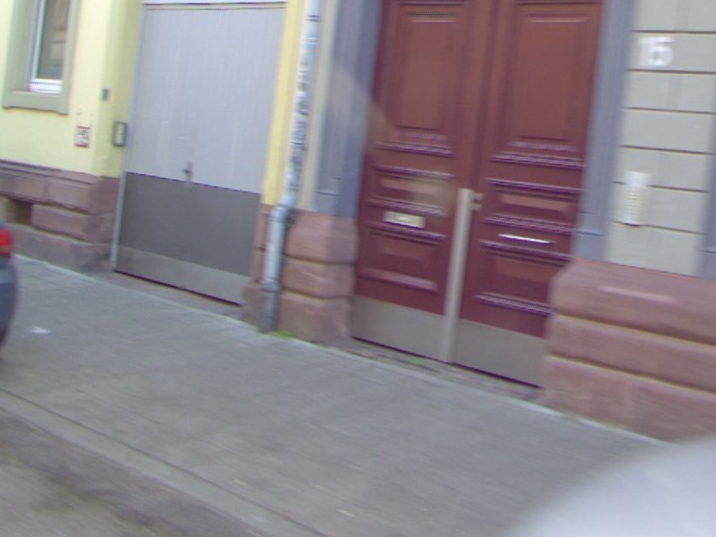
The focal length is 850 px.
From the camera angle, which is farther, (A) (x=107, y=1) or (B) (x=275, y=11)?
(A) (x=107, y=1)

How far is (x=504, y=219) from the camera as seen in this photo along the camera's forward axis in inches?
246

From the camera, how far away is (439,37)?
21.9 feet

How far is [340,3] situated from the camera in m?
7.03

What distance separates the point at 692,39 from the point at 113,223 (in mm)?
6483

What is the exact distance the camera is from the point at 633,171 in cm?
528

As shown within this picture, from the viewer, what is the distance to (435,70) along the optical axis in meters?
6.74

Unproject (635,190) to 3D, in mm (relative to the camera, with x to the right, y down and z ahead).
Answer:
(1781, -476, 5246)

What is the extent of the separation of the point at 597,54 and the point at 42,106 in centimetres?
670

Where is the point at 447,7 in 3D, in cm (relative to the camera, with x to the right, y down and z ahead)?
(70, -199, 662)

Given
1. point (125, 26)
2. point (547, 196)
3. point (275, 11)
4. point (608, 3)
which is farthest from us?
point (125, 26)

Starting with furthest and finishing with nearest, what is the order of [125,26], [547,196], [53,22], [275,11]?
[53,22]
[125,26]
[275,11]
[547,196]

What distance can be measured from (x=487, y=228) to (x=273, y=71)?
276 cm

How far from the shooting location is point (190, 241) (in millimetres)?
8749

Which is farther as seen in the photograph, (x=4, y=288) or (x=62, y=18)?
(x=62, y=18)

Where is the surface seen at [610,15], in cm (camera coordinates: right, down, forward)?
(168, -163, 541)

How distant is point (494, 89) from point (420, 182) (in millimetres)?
970

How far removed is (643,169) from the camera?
17.1ft

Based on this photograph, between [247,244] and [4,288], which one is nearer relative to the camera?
[4,288]

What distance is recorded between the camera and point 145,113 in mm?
9257

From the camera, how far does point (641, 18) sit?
523 cm

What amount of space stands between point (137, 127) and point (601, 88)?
5.47 m

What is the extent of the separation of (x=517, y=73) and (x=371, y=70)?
1.39 m
